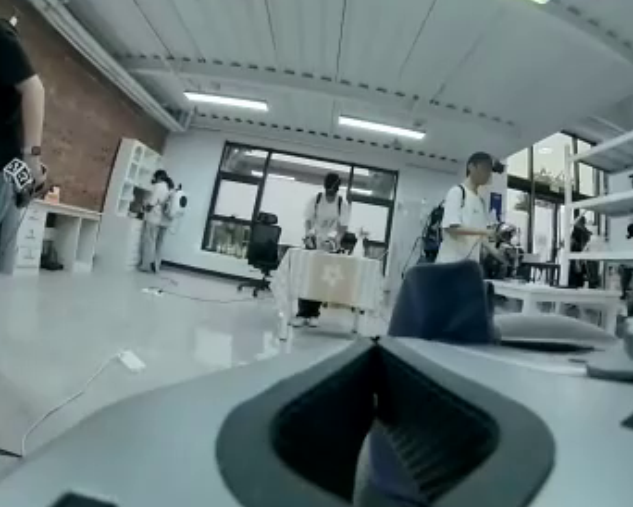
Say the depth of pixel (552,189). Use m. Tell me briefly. It's 4.91 m away.
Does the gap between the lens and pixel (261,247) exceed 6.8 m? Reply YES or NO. NO.
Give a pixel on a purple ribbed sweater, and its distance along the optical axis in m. I'd need a view that shows the purple ribbed sweater, and this one doesn't.
